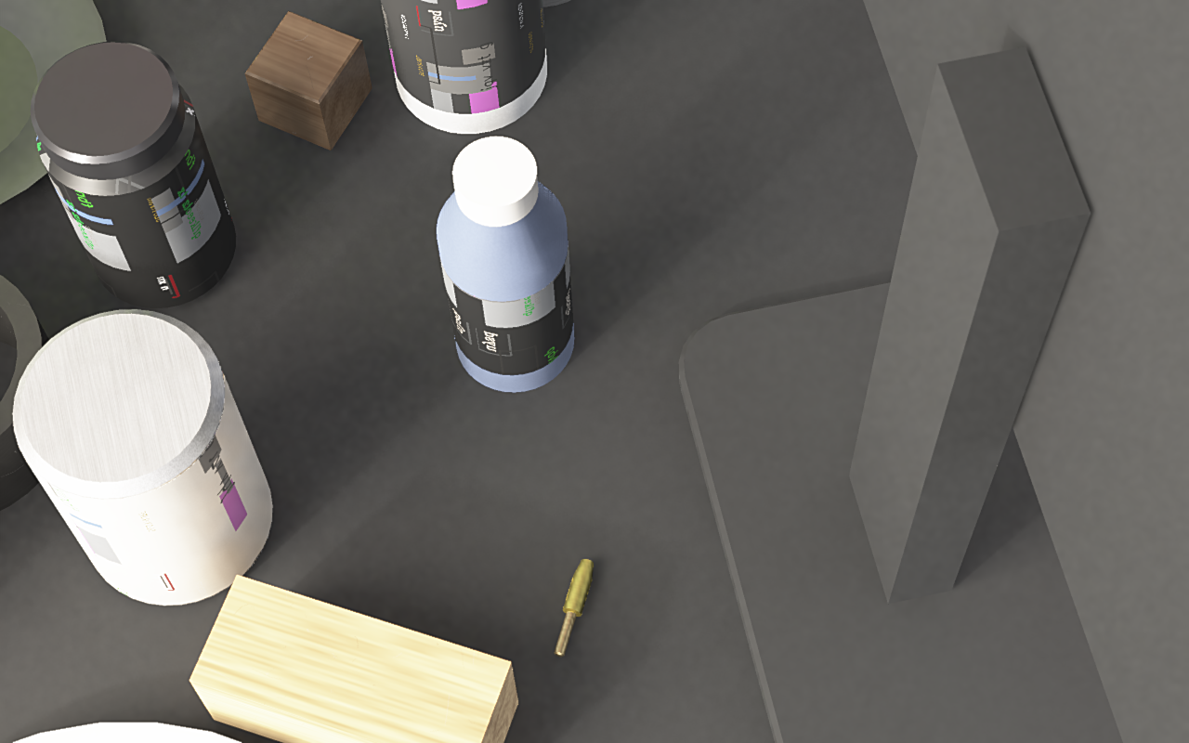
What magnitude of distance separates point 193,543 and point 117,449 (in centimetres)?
6.0

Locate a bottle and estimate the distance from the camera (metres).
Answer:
[506,268], 0.736 metres

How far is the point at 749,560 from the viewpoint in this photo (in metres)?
0.771

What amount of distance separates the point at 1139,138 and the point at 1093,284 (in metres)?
0.063

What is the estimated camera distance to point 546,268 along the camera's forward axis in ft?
2.440

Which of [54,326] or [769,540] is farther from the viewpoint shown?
[54,326]

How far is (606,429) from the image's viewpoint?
80.9cm

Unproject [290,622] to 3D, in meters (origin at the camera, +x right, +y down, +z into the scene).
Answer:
(-0.110, 0.091, 0.725)

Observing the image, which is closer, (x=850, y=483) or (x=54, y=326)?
(x=850, y=483)

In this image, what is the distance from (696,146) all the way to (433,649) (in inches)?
10.62

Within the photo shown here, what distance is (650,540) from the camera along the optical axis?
0.786m

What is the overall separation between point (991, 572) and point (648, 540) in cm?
13.2

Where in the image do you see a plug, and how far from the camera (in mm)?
[574,603], 767 mm

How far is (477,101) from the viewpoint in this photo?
85.6 centimetres

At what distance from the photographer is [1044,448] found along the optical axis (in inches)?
24.08

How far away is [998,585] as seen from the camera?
2.505 ft

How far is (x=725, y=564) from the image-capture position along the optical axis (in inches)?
30.74

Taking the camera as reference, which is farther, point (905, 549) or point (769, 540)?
point (769, 540)

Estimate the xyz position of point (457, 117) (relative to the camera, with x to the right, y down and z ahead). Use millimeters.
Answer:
(-59, -110, 867)
